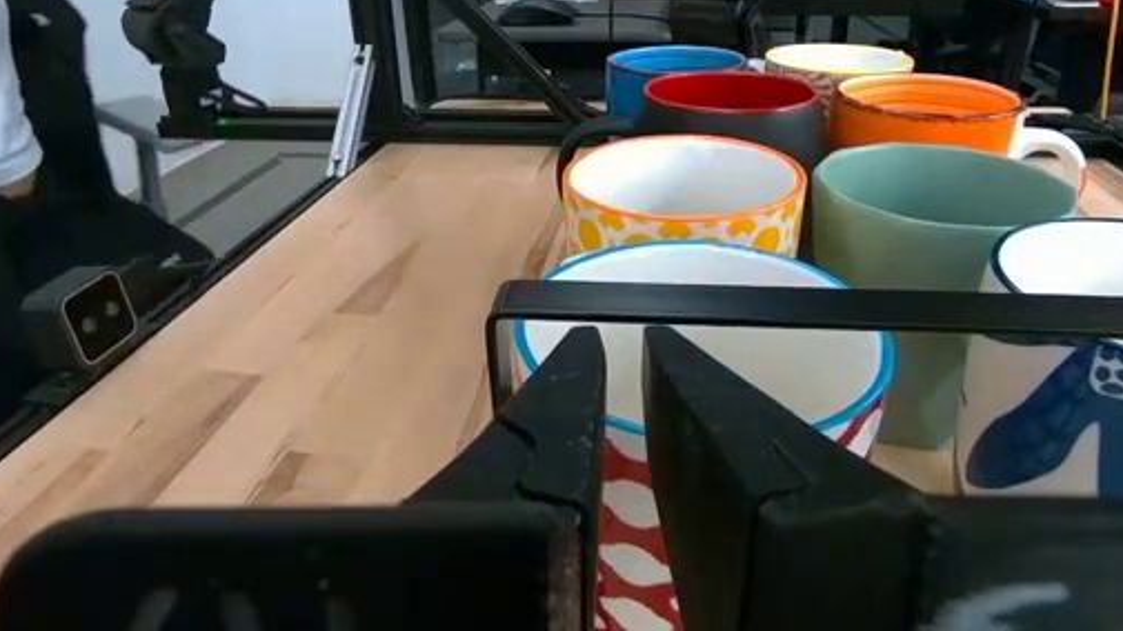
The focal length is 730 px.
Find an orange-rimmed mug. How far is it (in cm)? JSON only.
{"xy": [666, 187], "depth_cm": 29.1}
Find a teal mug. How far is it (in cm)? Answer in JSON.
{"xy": [888, 243], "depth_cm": 25.0}
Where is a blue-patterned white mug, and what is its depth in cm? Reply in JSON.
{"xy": [1101, 418], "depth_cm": 15.2}
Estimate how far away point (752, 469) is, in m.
0.06
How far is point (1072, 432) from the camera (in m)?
0.16
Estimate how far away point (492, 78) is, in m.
0.90
